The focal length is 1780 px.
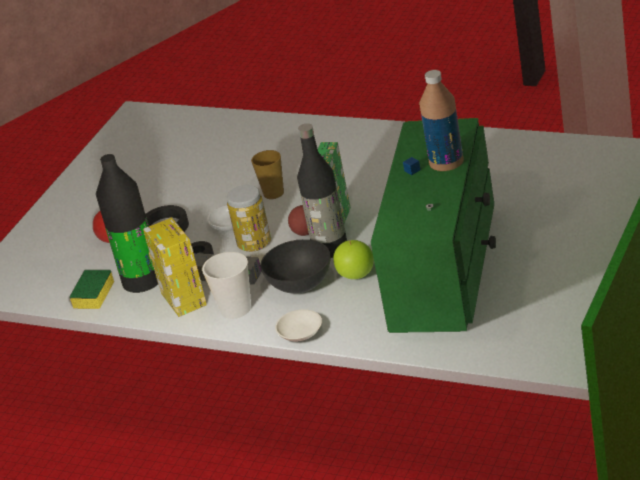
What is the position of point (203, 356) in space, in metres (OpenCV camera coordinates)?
(-0.333, 0.333, 5.087)

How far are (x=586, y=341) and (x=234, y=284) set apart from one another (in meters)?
0.755

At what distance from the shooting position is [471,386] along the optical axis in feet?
15.670

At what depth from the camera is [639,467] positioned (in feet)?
11.703

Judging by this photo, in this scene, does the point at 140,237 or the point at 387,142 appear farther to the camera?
the point at 387,142

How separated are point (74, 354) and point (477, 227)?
6.513ft

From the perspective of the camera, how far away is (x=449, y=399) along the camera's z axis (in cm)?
474.8

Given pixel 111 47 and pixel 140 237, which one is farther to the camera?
pixel 111 47

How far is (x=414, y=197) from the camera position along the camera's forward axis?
3460mm

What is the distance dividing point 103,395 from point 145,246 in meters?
1.416

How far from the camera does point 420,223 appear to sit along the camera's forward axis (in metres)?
3.385

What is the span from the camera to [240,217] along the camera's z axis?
373.6cm

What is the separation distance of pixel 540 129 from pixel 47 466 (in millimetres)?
1989

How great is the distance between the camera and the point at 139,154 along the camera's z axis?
4205mm

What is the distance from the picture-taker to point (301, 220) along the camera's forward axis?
3.764 metres

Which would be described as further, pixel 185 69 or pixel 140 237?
pixel 185 69

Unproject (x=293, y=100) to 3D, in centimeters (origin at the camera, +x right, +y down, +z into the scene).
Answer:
(-9.2, -48.5, 619.1)
